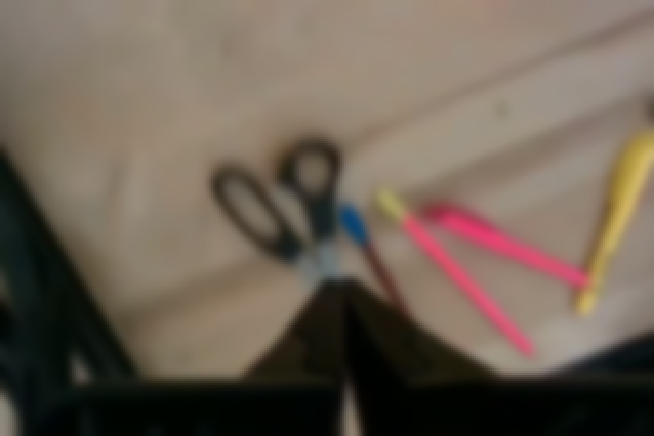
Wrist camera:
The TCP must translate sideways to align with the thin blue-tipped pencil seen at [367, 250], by 3.5 cm to the right.
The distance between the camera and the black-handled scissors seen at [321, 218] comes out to 25.6 cm.
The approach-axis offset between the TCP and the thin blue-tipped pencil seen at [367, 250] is 14.5 cm.
